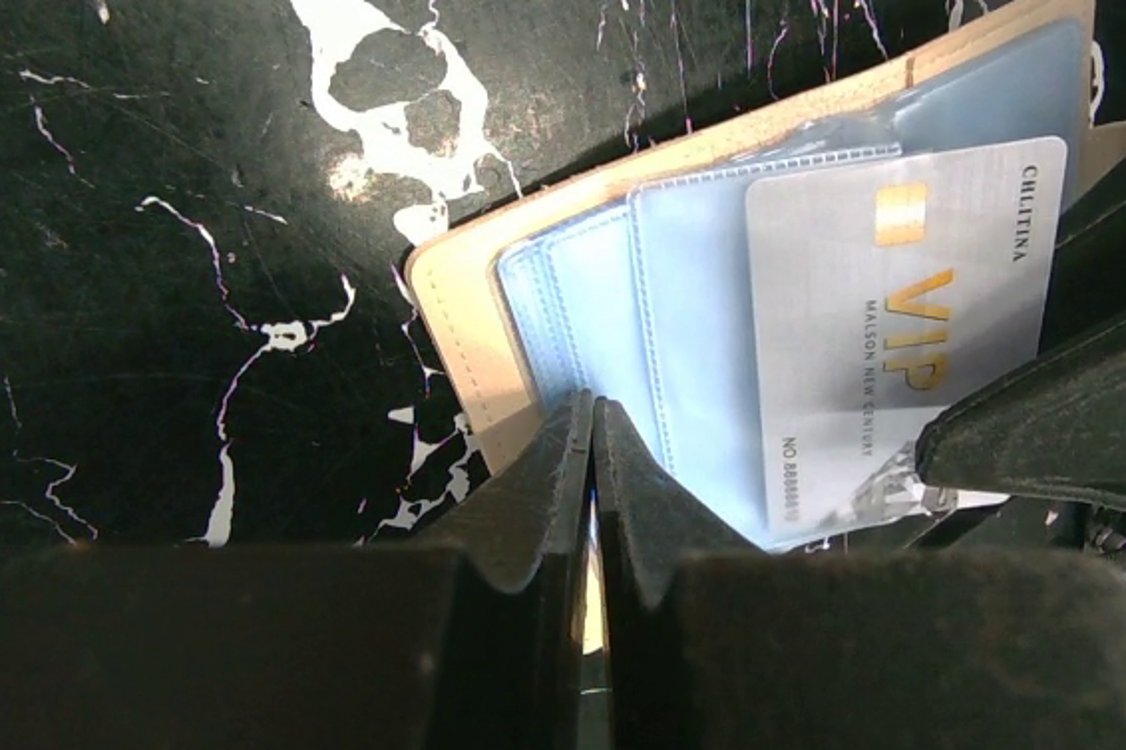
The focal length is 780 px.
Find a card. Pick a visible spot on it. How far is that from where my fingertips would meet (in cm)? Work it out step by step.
Where the fingertips would meet: pixel (590, 414), depth ≈ 14.9 cm
Card: pixel (900, 271), depth ≈ 13.7 cm
Forward = object depth - fingertip depth = 13.7 - 14.9 = -1.2 cm
Right of the fingertips ≈ 5.5 cm
Down from the fingertips ≈ -2.6 cm
Straight-line distance = √(forward² + right² + down²) = √((-1.2)² + 5.5² + (-2.6)²) = 6.2 cm
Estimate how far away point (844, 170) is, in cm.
12.9
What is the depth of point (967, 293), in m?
0.14
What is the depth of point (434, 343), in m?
0.14
